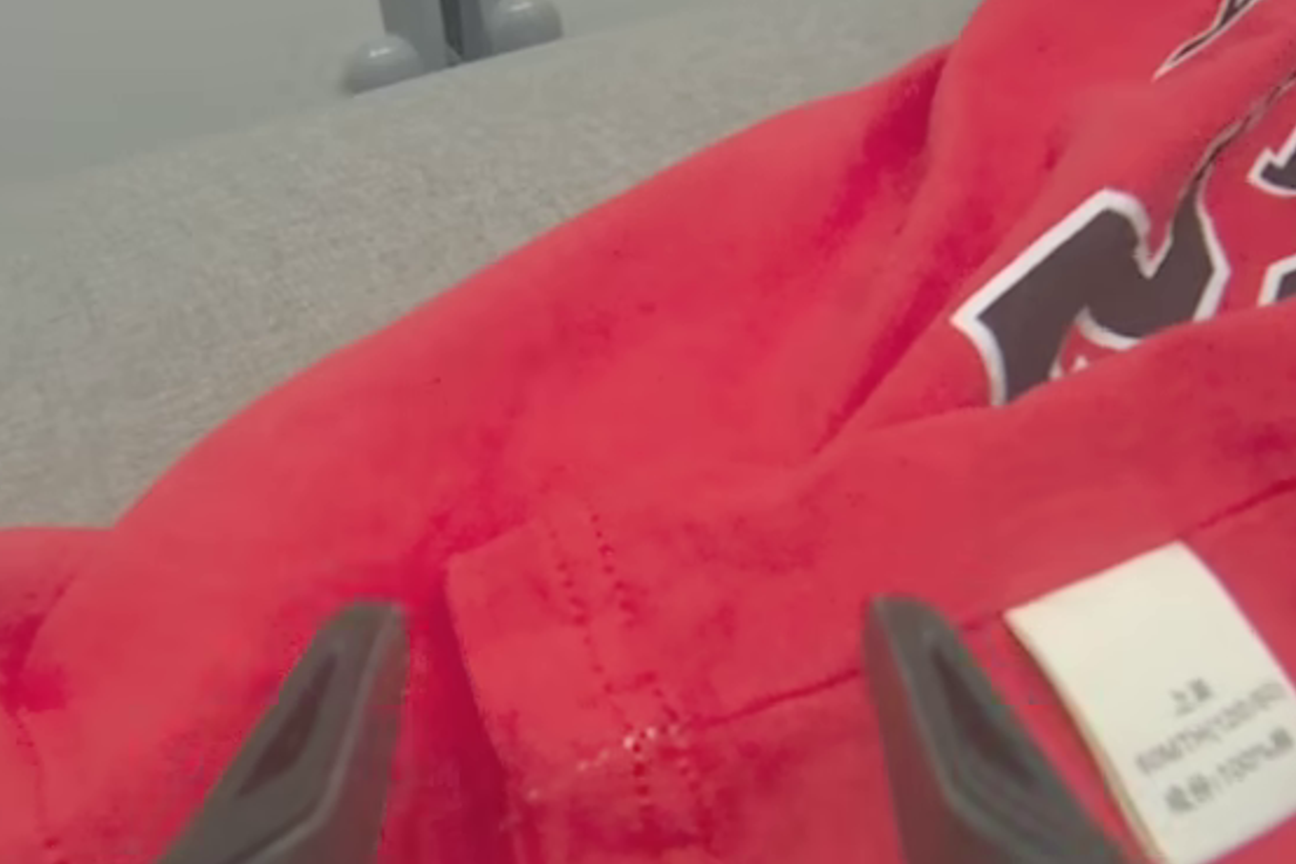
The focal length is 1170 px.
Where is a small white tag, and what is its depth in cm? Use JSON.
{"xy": [1158, 666], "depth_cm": 12.6}
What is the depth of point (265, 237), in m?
0.236
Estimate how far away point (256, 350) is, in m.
0.206
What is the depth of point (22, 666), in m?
0.129
